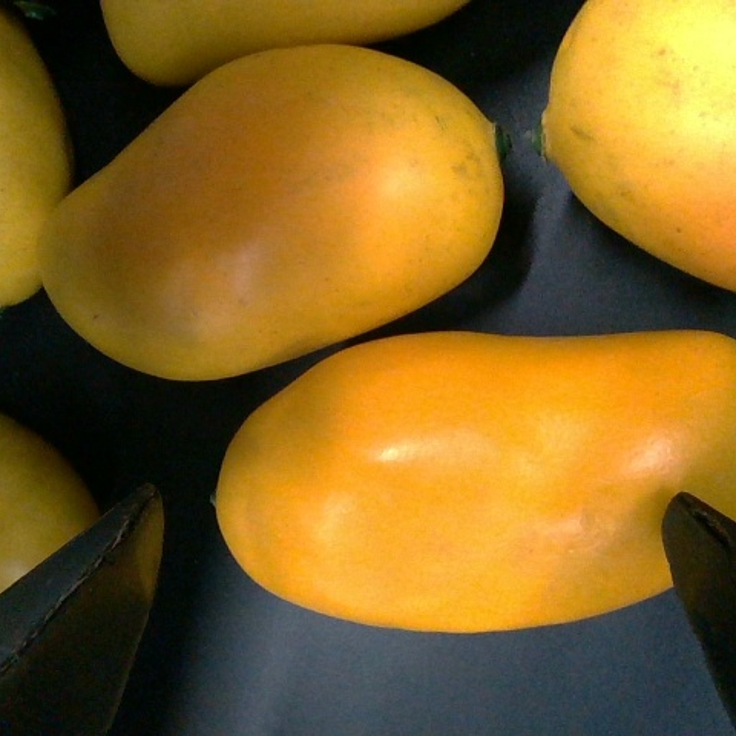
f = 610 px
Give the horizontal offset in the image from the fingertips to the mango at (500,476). Right 1.6 centimetres.
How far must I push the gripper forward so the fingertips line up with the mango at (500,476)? 0.7 centimetres.
